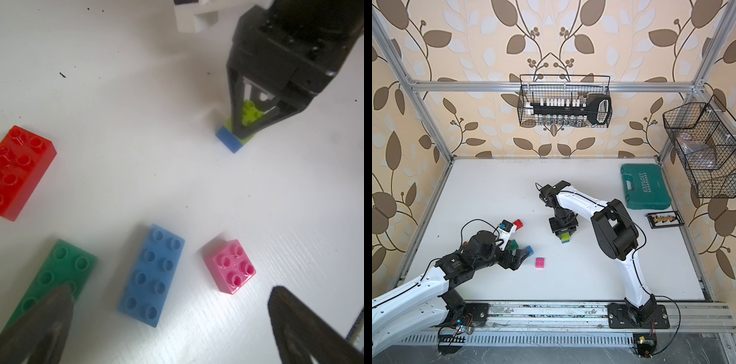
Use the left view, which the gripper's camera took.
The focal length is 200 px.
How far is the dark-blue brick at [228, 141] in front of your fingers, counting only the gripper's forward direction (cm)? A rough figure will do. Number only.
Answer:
16
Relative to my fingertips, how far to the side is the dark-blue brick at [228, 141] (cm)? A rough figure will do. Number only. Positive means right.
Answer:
7
